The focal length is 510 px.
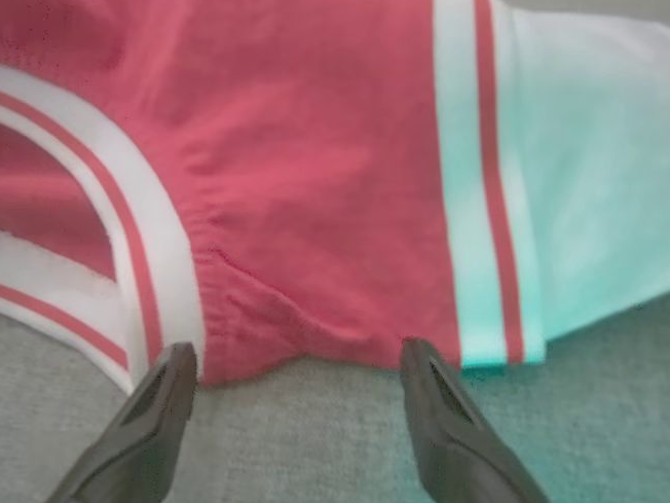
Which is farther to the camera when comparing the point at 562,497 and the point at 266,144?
the point at 266,144

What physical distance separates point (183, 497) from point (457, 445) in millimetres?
63

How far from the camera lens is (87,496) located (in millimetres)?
65

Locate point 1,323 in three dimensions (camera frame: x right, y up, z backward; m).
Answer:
(-0.096, -0.020, -0.136)

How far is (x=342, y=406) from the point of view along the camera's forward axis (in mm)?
116

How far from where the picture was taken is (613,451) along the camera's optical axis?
4.22 inches

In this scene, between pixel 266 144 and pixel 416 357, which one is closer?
pixel 416 357

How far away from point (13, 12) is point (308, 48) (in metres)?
0.082

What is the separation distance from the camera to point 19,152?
139 mm

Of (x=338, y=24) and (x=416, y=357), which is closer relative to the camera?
(x=416, y=357)

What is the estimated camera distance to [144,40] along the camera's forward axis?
0.144 m

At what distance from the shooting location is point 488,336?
0.383 feet

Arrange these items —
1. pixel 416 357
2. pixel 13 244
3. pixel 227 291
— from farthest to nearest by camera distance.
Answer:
pixel 13 244 > pixel 227 291 > pixel 416 357

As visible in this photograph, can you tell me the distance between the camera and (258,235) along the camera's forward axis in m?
0.120

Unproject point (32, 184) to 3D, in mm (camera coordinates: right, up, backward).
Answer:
(-83, 19, -135)

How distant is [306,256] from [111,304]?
0.182 ft

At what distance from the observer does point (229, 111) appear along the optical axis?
5.29 inches

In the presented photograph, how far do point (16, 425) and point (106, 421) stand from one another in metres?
0.024

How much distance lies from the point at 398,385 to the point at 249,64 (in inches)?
3.52

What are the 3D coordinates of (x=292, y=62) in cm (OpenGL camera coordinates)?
(-1.1, 4.7, -13.5)

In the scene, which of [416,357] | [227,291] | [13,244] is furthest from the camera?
[13,244]

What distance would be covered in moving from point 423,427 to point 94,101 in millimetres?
122

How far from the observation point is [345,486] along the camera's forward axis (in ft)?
0.343
